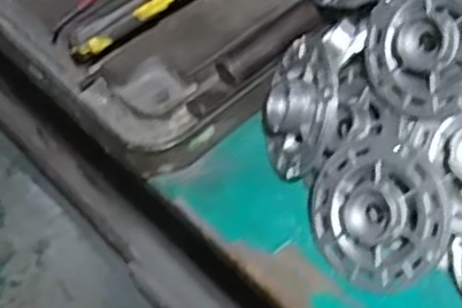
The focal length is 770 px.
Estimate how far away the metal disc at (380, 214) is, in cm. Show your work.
Endpoints: (381, 135), (380, 293)
Physical size ≈ 11.5 cm
Size in pixels = √((381 − 380)² + (293 − 135)²) = 158 px
Depth = focal length × physical size ÷ size in pixels = 770 × 11.5 ÷ 158 = 56.0 cm
